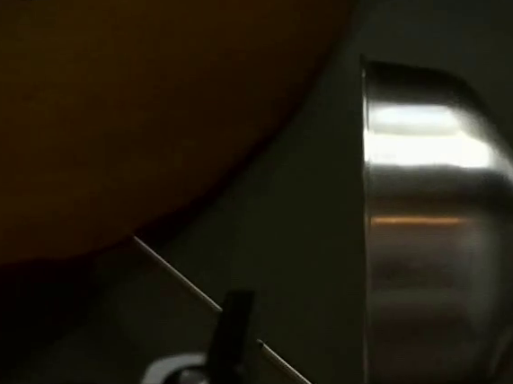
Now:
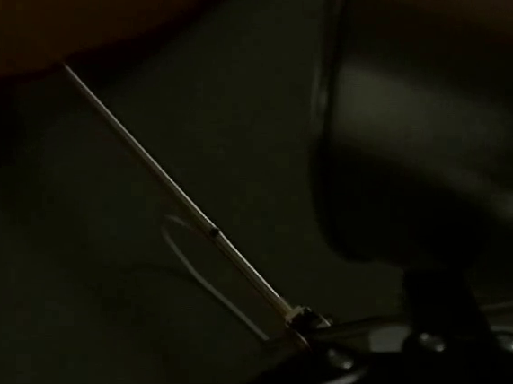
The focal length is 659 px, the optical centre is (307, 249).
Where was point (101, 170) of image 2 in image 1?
[167, 312]
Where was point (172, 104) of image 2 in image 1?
[217, 252]
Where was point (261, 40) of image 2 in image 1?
[281, 192]
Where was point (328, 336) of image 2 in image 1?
out of view
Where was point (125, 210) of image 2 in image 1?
[189, 341]
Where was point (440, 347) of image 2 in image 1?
on the gripper
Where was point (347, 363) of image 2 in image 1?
on the gripper
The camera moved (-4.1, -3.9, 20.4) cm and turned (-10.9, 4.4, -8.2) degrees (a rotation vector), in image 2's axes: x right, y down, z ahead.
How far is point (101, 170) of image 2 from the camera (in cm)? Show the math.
Same point in image 1: (167, 312)
Lens distortion: small
Without the rotation = (167, 312) rotated by (10.9, -4.4, 8.2) degrees = (114, 162)
Parallax in x = 114 - 101 = 13 px
Pixels from centre = 114 - 307 = -193 px
Depth = (focal length × move right - pixels from centre × move ahead) / parallax = (659 × (-4.1) - (-193) × 20.4) / 13 = (-2701.9 - (-3937.2)) / 13 = 1235.3 / 13 = 95.0 cm
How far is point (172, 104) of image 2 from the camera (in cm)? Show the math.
Same point in image 1: (217, 252)
Lens distortion: small
Without the rotation = (217, 252) rotated by (10.9, -4.4, 8.2) degrees = (172, 108)
Parallax in y = 108 - 104 = 4 px, too small to triangulate
Depth ≈ 94.0 cm
